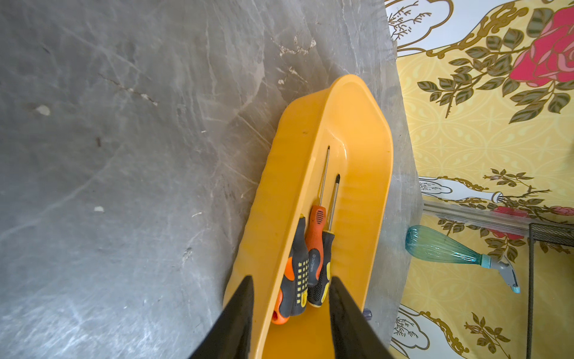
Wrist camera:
Input: I'm trying to tell which is farther from the camera, the point at (x=243, y=337) or the point at (x=420, y=321).
Output: Between the point at (x=243, y=337) and the point at (x=420, y=321), the more distant from the lens is the point at (x=420, y=321).
Input: In this picture, how far from the camera is the point at (x=122, y=18)? Use m.
Output: The scene depth at the point at (x=122, y=18) is 0.110 m.
Input: The point at (x=398, y=334) from the point at (x=230, y=190), distance? Use m.
Output: The estimated distance from the point at (x=230, y=190) to the point at (x=398, y=334) is 0.819 m.
Input: If I'm looking through this camera, how far away is the point at (x=230, y=190)? Use m.
Output: The camera is separated from the point at (x=230, y=190) by 0.169 m.
Input: From the viewpoint of this shot, is the point at (x=217, y=323) under 0.03 m away? (Y/N)
Output: N
Input: Tell me the distance from the viewpoint to the point at (x=398, y=249). Use m.
Output: The picture puts the point at (x=398, y=249) at a depth of 0.570 m.
Input: Determine the distance from the point at (x=398, y=249) to the point at (x=420, y=321). Use m.
Output: The distance from the point at (x=398, y=249) to the point at (x=420, y=321) is 0.296 m.
